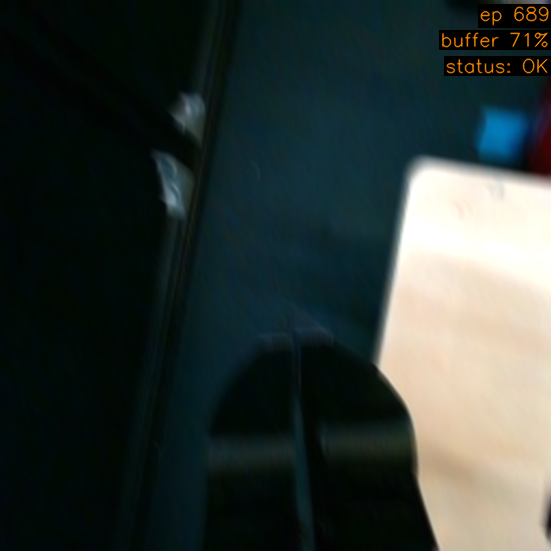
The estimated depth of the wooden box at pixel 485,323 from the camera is 16.8 cm.
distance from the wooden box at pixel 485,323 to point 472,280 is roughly 1.7 cm
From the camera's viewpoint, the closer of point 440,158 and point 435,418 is point 435,418.
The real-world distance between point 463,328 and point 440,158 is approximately 19.4 cm.
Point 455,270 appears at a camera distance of 17.4 cm.
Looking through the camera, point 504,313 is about 16.6 cm away.
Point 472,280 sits 17.1 cm from the camera.
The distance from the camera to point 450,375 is 17.0 cm.
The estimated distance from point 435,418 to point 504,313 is 5.2 cm.
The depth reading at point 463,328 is 17.1 cm.
